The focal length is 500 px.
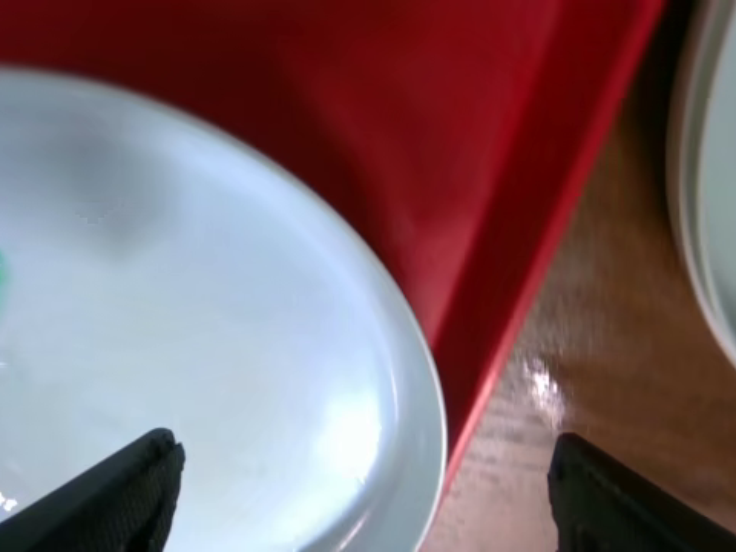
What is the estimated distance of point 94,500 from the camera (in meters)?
0.067

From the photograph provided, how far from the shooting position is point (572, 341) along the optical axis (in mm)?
149

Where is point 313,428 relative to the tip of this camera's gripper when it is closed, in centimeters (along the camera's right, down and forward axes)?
(-1.5, 1.2, 5.6)

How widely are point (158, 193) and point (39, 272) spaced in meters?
0.042

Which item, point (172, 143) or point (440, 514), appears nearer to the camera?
point (172, 143)

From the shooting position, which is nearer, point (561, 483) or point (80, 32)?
point (561, 483)

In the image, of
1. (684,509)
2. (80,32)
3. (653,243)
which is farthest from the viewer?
(653,243)

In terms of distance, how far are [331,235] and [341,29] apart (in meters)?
0.048

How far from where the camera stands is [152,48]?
0.378 ft

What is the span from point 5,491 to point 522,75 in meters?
0.197

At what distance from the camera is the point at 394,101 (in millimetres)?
122

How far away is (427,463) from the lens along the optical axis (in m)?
0.140

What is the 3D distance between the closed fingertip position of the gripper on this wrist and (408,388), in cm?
4.5

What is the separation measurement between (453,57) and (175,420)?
0.419 ft

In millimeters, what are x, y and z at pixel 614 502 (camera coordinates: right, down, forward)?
(36, 33, 72)

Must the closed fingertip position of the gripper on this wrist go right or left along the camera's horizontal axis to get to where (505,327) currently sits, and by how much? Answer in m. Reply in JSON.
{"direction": "right", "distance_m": 0.040}

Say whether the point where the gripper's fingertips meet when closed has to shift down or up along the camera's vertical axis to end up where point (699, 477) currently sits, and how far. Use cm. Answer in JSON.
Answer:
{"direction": "down", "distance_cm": 3.5}

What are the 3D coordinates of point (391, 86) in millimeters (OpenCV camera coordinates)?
(6, -46, 120)

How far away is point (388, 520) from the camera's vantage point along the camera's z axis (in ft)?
0.497

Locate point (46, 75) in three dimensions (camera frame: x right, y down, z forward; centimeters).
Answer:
(-7.6, -4.8, 11.6)

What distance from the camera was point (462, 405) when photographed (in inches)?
5.86

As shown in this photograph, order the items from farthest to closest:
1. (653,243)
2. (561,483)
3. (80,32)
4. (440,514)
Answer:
(440,514) → (653,243) → (80,32) → (561,483)

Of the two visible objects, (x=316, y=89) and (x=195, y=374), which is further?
(x=195, y=374)

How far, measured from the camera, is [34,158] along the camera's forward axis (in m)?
0.115

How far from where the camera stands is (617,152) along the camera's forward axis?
0.130 meters

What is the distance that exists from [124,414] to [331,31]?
0.123m

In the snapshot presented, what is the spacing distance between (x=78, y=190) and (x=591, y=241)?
0.135m
